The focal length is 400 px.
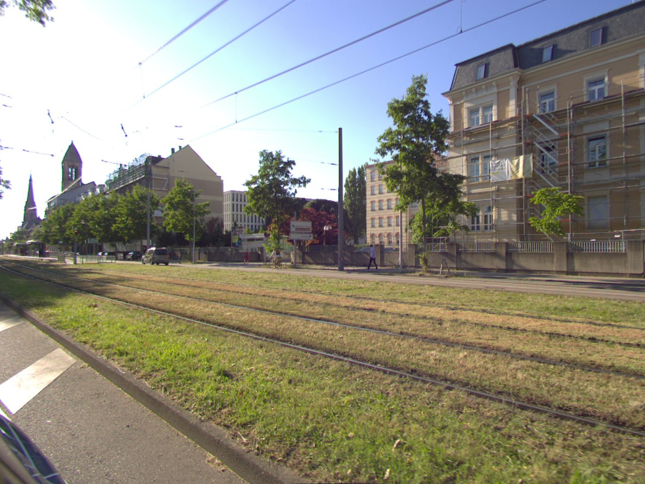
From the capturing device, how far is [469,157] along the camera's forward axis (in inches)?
1377

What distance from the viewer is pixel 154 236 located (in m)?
66.9

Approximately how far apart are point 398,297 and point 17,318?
886 cm

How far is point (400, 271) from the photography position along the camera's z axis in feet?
94.6

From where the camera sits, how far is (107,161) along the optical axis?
2035 cm

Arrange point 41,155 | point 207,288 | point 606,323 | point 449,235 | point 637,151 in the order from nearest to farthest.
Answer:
point 606,323 < point 207,288 < point 41,155 < point 637,151 < point 449,235

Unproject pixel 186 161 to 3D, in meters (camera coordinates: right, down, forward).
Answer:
(-26.34, -15.13, 78.68)

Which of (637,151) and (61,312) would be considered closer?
(61,312)

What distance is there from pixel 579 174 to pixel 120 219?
2867 inches

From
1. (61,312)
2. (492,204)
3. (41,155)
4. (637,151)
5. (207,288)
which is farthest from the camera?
(492,204)

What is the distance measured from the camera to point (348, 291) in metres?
12.9

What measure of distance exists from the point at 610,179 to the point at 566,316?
24.8 meters

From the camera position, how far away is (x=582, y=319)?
23.7 feet

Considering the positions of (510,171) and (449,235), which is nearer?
(510,171)

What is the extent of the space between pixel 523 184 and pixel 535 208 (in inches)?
86.3

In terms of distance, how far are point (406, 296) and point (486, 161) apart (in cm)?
2667

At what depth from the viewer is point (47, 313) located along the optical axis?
8.41 meters

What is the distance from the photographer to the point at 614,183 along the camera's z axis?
2736 centimetres

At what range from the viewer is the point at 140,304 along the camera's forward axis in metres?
9.79

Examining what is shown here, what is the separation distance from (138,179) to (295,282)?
66987 millimetres

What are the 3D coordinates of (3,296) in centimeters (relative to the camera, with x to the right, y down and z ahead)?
(-883, 147, 1147)

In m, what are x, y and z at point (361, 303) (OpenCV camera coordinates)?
(0.94, 1.44, 9.67)

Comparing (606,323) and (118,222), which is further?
(118,222)
